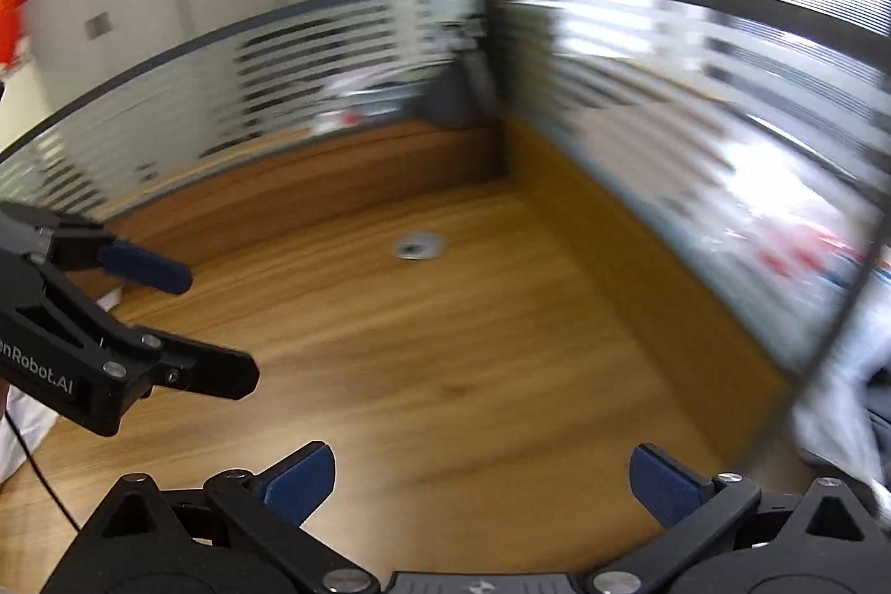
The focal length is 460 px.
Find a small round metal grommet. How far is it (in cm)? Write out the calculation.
Pixel: (418, 246)
Edges: (396, 246), (445, 246)
Size in the image = 445 - 396 = 49 px
Real size ≈ 6.6 cm
Depth = focal length · real size / size in the image = 460 · 6.6 / 49 = 62.0 cm
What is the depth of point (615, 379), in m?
0.415
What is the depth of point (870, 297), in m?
0.202
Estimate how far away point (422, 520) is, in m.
0.335
